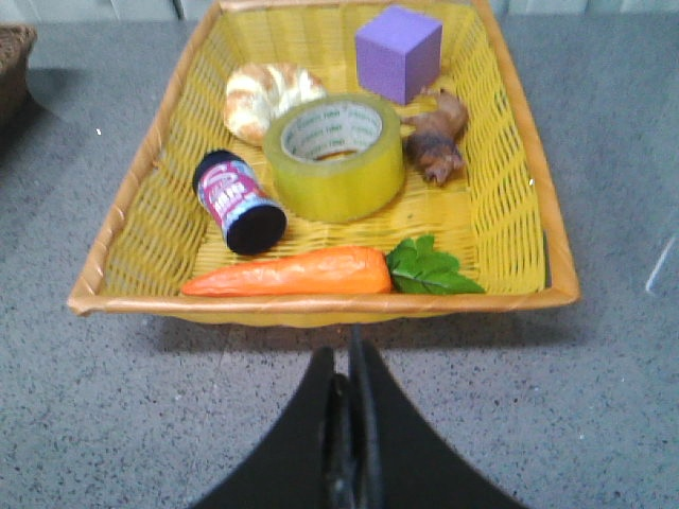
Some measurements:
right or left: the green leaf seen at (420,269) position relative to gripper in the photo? Right.
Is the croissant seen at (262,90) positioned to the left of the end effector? Yes.
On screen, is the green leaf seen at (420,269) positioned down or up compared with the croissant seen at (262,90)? Down.
